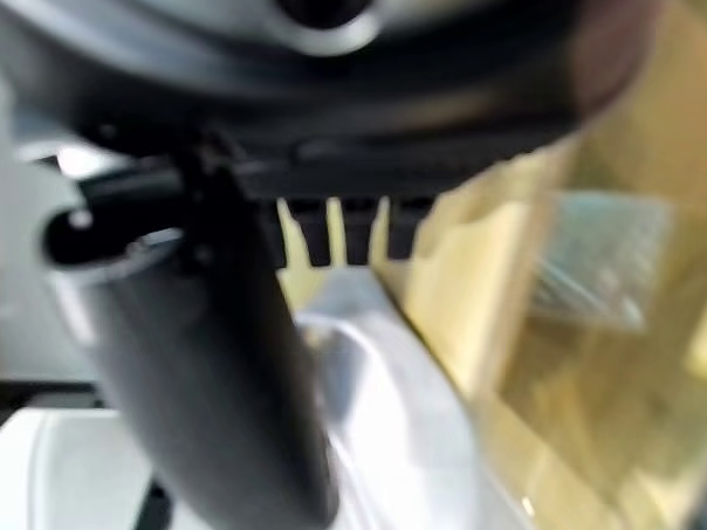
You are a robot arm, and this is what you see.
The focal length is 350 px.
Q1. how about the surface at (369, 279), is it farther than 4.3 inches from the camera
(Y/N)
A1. Y.

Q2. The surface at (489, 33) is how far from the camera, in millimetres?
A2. The camera is 43 millimetres from the surface at (489, 33).

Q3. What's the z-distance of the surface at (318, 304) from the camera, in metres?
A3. Maybe 0.215 metres.

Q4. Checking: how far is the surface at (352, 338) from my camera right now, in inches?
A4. It's roughly 7.5 inches from the lens.

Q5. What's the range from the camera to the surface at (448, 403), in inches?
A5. 6.7 inches or so.

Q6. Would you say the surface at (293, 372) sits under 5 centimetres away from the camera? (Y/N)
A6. N.

